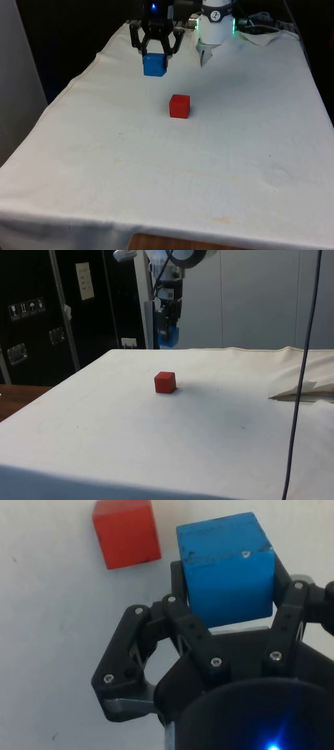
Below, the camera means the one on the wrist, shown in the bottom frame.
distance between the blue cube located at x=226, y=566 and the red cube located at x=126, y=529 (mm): 156
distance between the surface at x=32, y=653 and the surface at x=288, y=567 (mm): 298
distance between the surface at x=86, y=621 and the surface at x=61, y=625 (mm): 28
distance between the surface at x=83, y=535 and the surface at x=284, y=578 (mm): 245
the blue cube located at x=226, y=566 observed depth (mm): 200
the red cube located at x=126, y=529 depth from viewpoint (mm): 333
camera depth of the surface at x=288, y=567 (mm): 417
